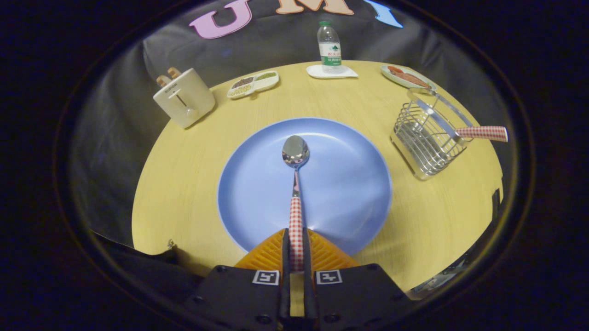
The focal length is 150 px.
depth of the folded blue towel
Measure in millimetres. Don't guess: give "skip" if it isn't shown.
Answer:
skip
From where this photo was taken, how far away is the white toaster (millimetres)? Don't guess: give "skip" if it isn't shown.
Answer:
In this image, the depth of the white toaster is roughly 247 millimeters.
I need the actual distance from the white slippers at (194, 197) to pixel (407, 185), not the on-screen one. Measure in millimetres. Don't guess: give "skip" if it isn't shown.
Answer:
skip
depth from camera for the spoon
Measure in millimetres. Don't guess: give "skip" if it isn't shown.
Answer:
The distance from the camera to the spoon is 177 millimeters.
Tell me the distance from the viewpoint to pixel (315, 109). Measure in millimetres.
Answer:
The depth at pixel (315, 109) is 267 millimeters.
